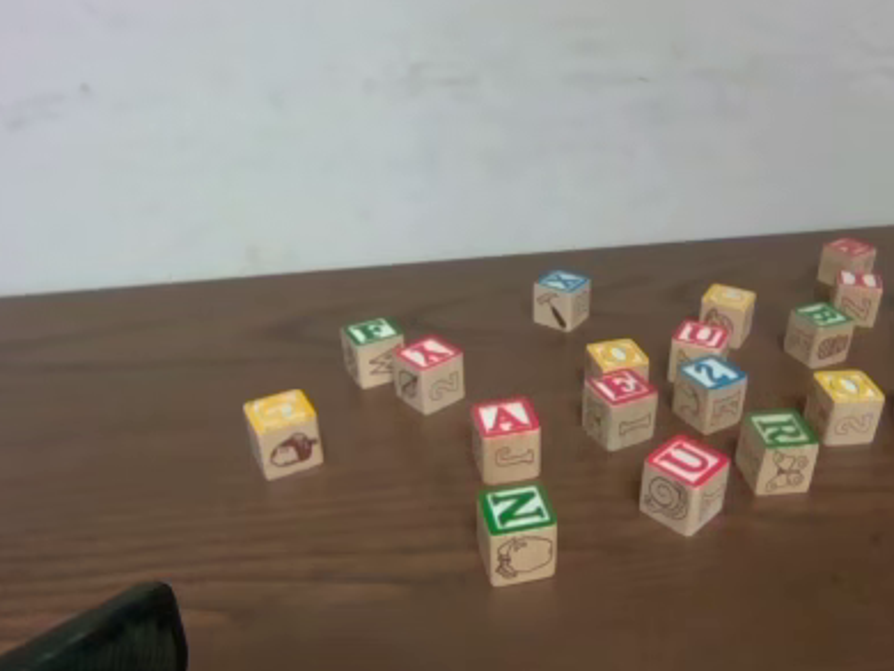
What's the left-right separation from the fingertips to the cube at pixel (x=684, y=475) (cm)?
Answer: Right 6.3 cm.
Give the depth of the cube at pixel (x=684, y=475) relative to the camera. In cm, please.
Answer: ~33.6 cm.
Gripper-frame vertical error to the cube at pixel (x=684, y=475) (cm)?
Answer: Down 12.1 cm.
